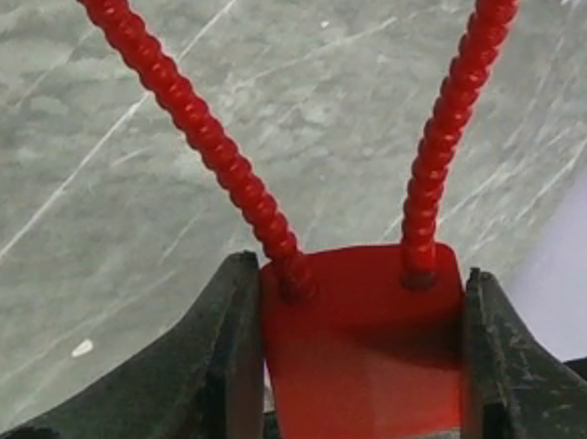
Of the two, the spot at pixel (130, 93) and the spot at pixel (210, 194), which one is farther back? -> The spot at pixel (210, 194).
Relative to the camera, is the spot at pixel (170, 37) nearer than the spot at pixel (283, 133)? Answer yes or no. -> Yes.
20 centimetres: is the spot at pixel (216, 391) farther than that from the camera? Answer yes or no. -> No.
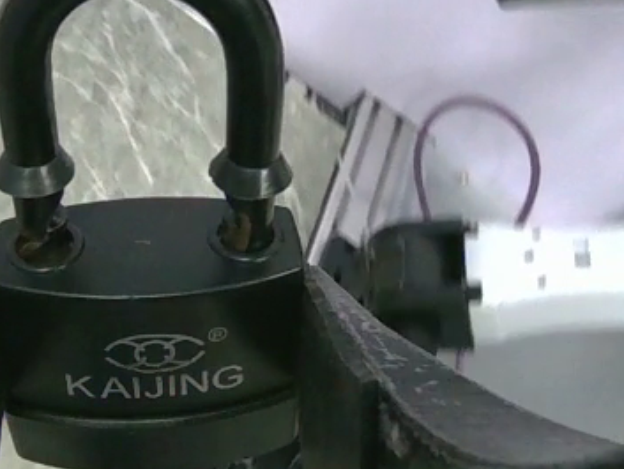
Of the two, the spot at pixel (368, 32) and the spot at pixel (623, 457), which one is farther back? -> The spot at pixel (368, 32).
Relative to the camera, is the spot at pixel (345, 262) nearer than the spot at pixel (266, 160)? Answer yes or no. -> No.
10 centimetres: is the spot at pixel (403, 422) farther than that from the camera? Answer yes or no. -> No.
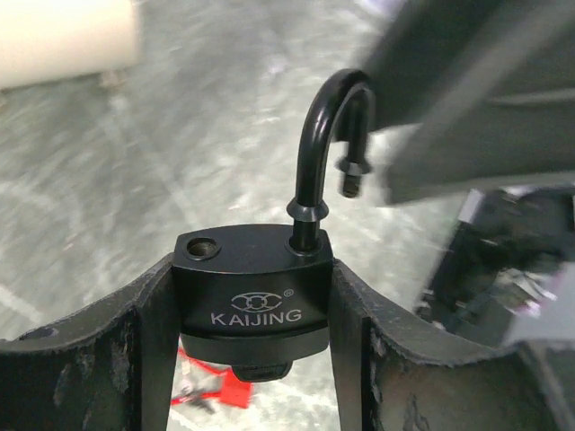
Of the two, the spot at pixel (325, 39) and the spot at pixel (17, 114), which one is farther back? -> The spot at pixel (325, 39).
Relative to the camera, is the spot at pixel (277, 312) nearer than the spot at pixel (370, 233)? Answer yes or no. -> Yes.
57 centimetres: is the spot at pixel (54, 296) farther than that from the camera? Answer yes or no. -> No.
